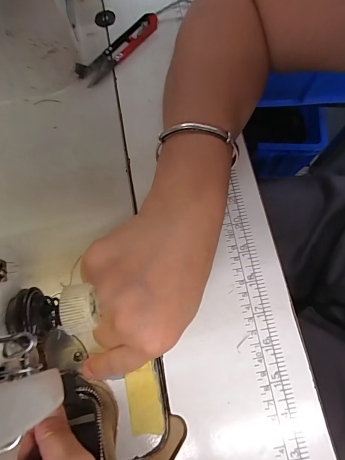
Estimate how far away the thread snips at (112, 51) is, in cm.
32.0
